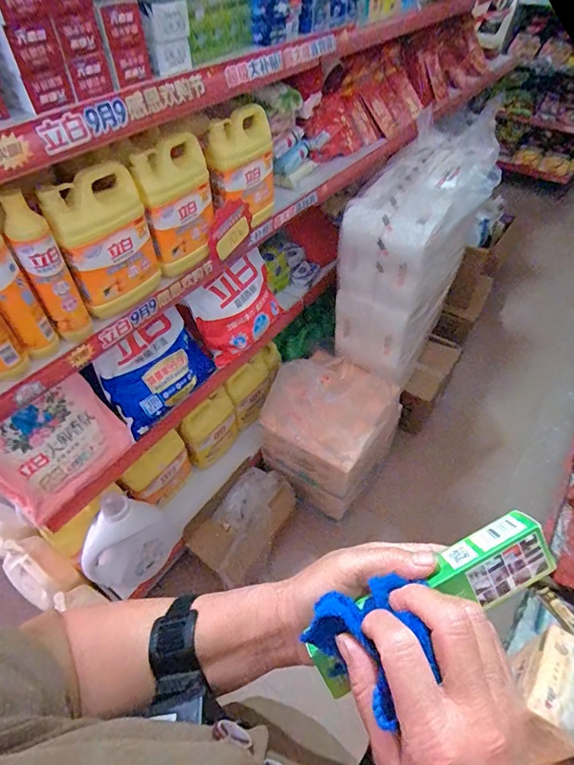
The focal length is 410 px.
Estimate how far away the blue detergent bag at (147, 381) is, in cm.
93.8
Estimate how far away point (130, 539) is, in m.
0.977
